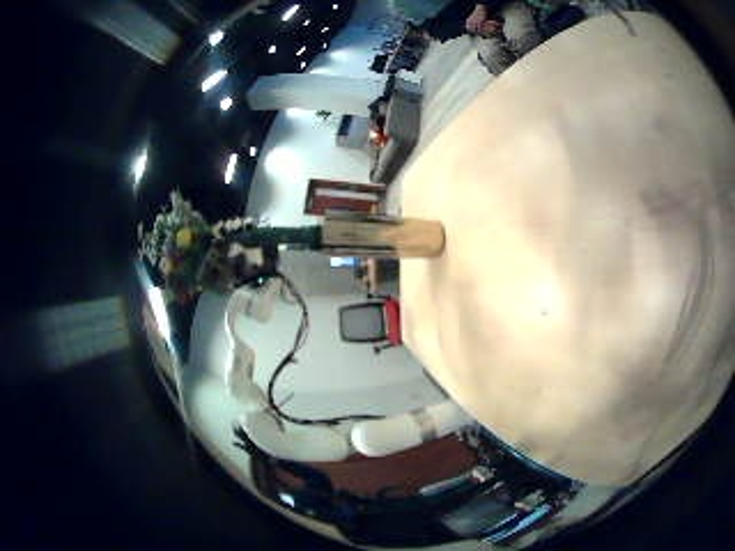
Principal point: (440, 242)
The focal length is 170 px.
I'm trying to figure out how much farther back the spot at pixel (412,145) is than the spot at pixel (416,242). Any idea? 2.35 m.
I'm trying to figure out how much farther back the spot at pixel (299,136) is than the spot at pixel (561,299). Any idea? 2.83 m.
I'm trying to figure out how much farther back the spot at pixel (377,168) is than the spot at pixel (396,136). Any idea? 1.15 m.
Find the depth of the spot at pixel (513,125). 0.25 m.
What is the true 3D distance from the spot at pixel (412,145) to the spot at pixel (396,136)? 0.38 m.
